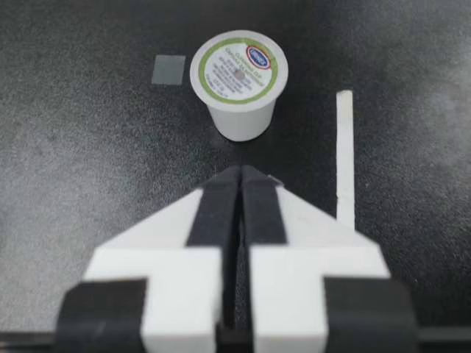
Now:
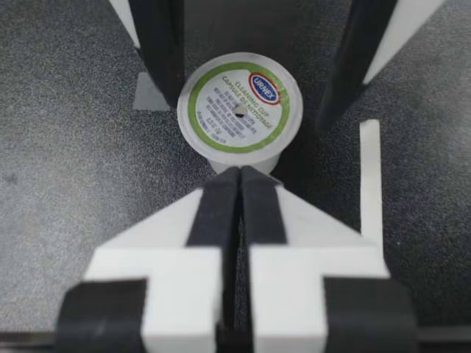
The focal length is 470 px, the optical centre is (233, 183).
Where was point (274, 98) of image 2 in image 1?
[265, 64]
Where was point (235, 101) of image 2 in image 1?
[235, 67]
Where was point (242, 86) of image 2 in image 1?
[241, 56]
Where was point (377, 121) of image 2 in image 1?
[350, 92]
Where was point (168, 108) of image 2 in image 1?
[180, 82]
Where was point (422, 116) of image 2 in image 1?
[387, 88]
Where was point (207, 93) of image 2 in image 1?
[213, 61]
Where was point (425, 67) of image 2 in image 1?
[390, 50]
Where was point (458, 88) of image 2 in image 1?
[416, 66]
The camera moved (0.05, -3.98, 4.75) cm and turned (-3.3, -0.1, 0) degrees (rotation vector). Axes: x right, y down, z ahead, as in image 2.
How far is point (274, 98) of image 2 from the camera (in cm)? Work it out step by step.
In image 1: (265, 64)
Lens distortion: small
With the camera's turn undone = (265, 64) rotated by (3.3, 0.1, 0) degrees = (266, 35)
Shift in y = 35 - 98 = -63 px
Pixels from centre = 35 - 183 = -148 px
Depth = (focal length * move down - pixels from centre * move ahead) / shift = (470 * (-3.98) - (-148) * 4.75) / (-63) = (-1870.6 - (-703)) / (-63) = -1167.6 / (-63) = 18.5 cm
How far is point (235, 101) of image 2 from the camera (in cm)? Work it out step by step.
In image 1: (235, 67)
Lens distortion: small
With the camera's turn undone = (235, 67) rotated by (3.3, 0.1, 0) degrees = (236, 38)
Shift in y = 38 - 101 = -63 px
Pixels from centre = 38 - 183 = -145 px
Depth = (focal length * move down - pixels from centre * move ahead) / shift = (470 * (-3.98) - (-145) * 4.75) / (-63) = (-1870.6 - (-688.75)) / (-63) = -1181.85 / (-63) = 18.8 cm
